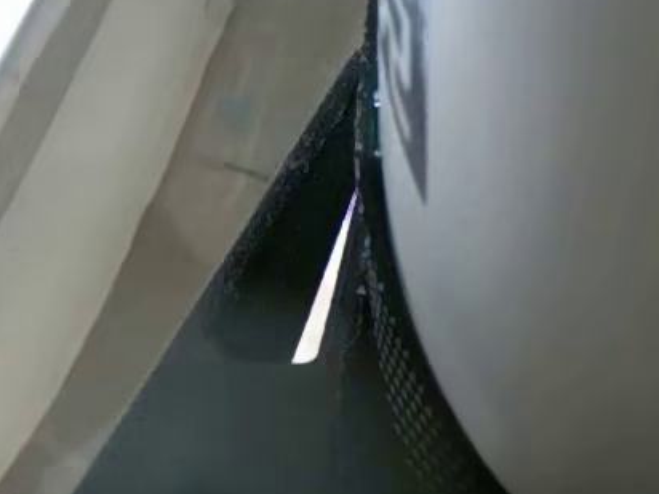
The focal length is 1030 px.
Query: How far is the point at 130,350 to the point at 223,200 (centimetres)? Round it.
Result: 11
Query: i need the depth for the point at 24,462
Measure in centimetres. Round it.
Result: 69
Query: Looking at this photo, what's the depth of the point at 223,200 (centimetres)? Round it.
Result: 73
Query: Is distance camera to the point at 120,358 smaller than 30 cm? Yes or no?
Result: No.
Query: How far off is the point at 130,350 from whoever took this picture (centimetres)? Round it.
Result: 70
